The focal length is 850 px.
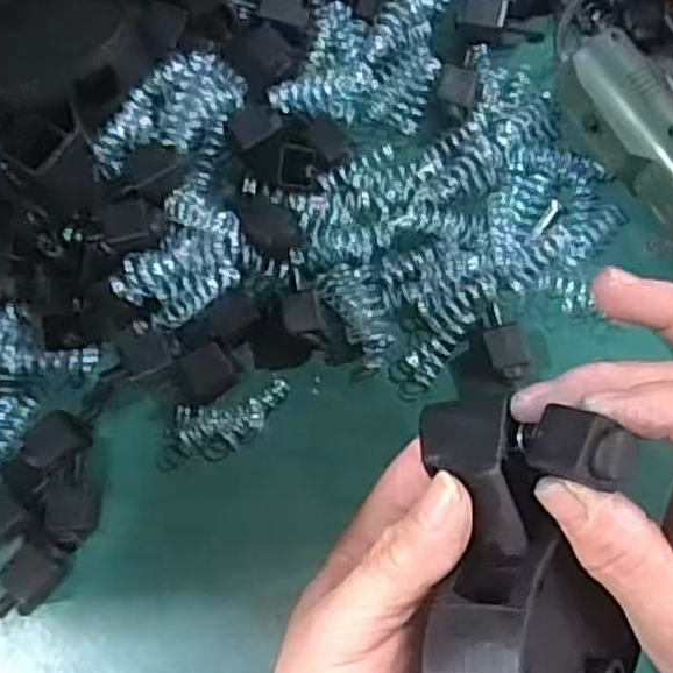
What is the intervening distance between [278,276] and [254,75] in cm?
10.2

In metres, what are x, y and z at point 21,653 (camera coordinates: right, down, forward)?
(-0.138, 0.141, 0.388)

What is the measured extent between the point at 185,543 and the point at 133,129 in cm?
19.4

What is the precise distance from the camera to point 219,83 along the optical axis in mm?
434

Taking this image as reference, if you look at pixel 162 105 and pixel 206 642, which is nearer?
pixel 206 642

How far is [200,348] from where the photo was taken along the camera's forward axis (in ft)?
1.31

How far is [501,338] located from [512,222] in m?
0.06

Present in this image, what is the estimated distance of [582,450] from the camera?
0.22 meters

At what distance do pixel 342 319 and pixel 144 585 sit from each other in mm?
151

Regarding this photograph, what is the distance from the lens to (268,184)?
419 millimetres

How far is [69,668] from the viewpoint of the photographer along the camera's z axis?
1.262 ft

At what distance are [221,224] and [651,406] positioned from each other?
0.25 m

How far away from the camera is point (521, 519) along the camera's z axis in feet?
0.77

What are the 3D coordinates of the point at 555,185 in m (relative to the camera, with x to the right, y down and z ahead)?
(0.108, -0.074, 0.414)

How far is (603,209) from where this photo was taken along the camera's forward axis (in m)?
0.41

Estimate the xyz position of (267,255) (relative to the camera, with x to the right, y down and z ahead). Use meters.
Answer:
(-0.031, -0.038, 0.412)

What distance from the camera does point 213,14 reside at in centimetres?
44.0

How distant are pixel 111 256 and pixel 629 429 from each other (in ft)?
0.89

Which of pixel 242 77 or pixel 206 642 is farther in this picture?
pixel 242 77

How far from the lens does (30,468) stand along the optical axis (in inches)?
15.54
